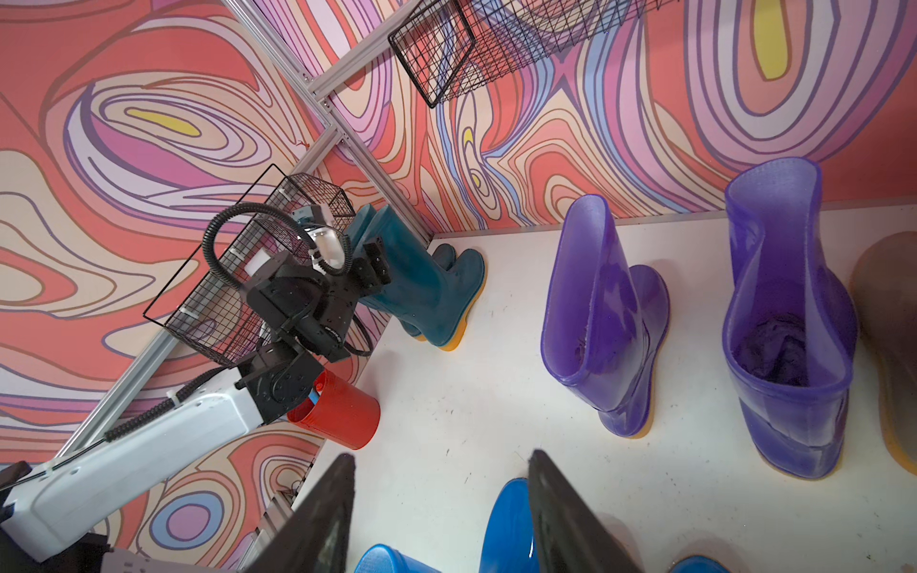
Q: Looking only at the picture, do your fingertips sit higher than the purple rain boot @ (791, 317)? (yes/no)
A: No
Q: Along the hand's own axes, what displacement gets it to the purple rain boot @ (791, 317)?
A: Right: 32.2 cm; down: 6.9 cm; forward: 19.4 cm
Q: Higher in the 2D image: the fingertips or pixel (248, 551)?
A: The fingertips
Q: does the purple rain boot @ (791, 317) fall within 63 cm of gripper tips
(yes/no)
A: Yes
